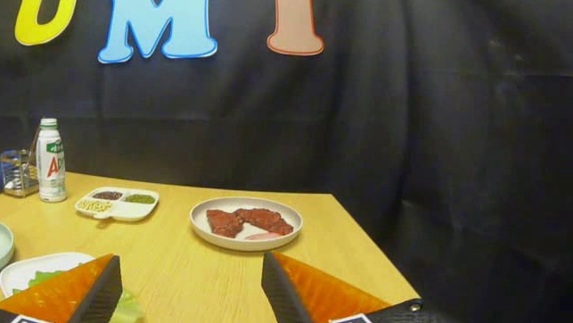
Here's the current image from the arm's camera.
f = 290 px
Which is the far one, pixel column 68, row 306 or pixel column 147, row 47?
That's pixel column 147, row 47.
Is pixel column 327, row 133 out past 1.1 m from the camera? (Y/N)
N.
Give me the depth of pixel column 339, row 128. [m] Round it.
That's 0.67 m.
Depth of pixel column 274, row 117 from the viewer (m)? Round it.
Roughly 0.65 m from the viewpoint.
